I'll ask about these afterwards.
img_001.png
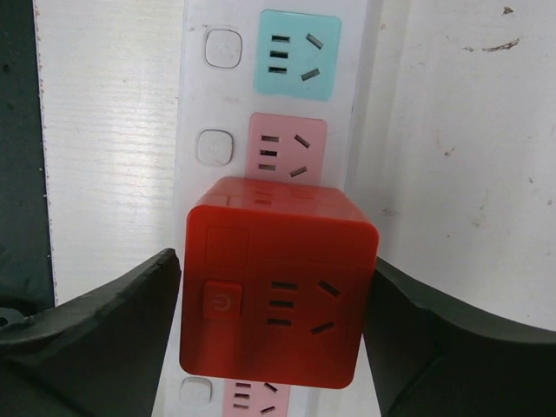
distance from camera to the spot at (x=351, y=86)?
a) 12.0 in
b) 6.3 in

b)

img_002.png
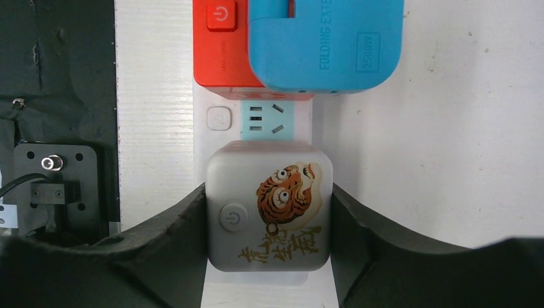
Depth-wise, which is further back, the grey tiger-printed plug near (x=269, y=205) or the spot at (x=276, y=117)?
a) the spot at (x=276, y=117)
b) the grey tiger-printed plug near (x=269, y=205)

a)

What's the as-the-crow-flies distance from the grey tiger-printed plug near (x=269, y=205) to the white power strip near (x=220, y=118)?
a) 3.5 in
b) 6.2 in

a)

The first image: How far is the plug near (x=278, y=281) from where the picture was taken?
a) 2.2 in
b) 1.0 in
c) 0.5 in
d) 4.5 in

d)

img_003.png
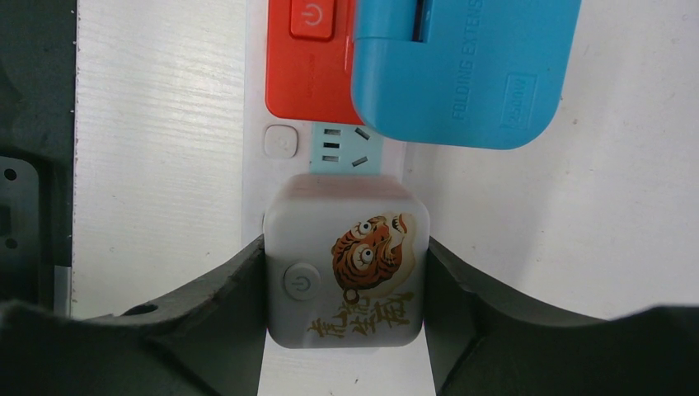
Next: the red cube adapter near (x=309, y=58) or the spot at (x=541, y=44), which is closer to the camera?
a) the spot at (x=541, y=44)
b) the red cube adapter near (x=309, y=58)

a)

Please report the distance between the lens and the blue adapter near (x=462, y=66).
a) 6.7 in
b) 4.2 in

b)

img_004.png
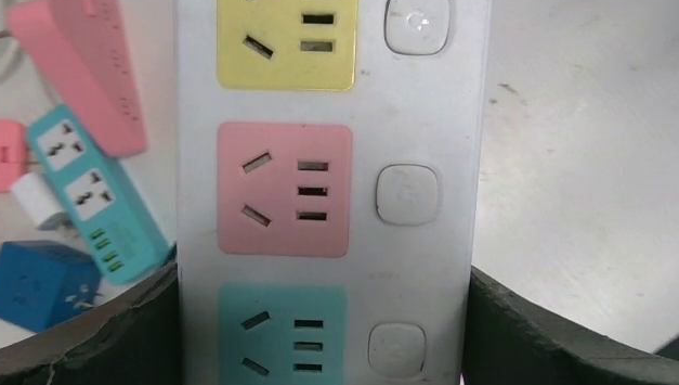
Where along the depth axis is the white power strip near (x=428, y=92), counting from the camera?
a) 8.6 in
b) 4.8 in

b)

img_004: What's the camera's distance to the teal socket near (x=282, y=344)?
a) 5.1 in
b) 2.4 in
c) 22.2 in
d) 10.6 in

a)

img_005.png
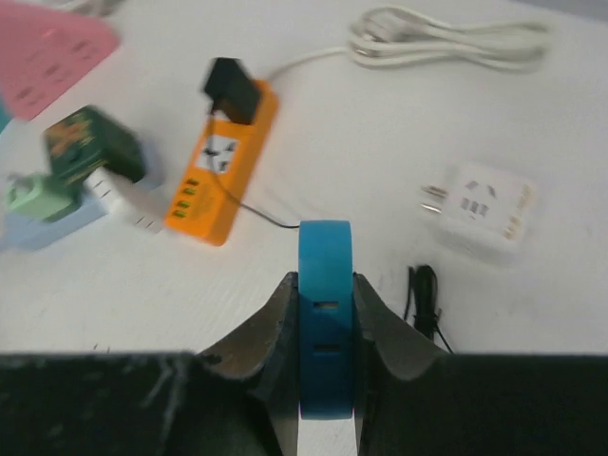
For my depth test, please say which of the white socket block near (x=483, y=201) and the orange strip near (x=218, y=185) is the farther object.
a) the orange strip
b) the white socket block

a)

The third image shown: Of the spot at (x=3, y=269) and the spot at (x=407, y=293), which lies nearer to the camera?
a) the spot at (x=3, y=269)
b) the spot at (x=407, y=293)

b)

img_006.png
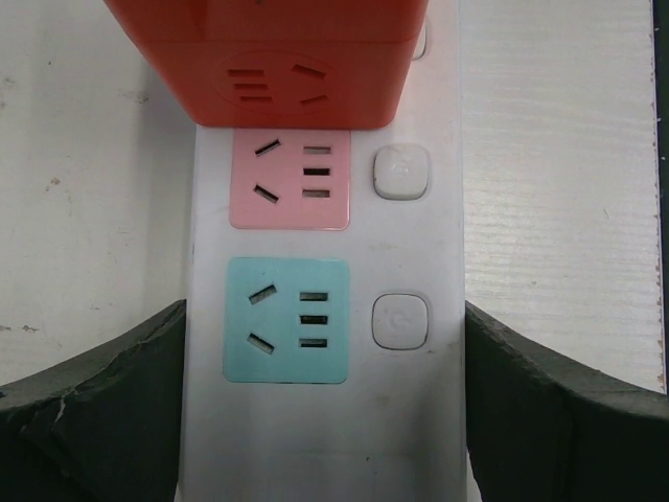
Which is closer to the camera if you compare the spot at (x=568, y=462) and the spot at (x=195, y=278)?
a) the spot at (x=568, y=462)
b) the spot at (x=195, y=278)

a)

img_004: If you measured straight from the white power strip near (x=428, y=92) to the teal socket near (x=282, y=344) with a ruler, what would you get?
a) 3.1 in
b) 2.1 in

a)

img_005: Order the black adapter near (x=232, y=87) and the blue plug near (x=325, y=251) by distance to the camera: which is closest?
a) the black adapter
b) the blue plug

b)

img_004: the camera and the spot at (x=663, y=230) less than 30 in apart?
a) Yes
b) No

a)

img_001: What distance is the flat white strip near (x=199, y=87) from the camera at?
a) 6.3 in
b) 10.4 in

a)

